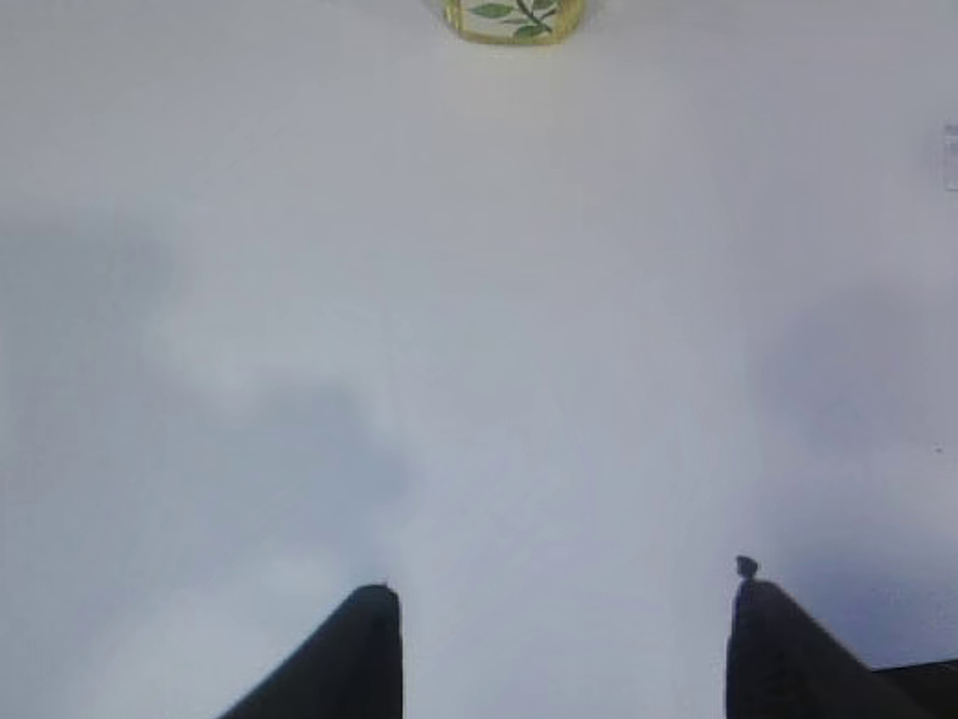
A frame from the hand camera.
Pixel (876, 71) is 0.0 centimetres above the work surface.
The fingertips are 23.9 centimetres off the work surface.
